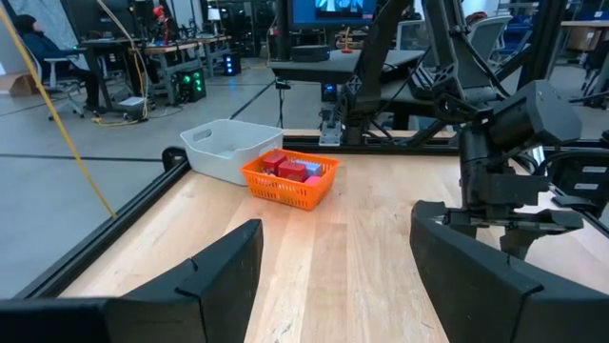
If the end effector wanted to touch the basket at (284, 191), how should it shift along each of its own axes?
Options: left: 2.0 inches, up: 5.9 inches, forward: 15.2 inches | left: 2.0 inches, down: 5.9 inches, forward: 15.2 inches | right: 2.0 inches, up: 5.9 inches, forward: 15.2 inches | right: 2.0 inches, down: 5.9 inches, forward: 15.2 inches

left: 2.0 inches, down: 5.9 inches, forward: 15.2 inches

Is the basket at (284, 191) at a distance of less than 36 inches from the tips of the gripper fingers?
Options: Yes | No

Yes

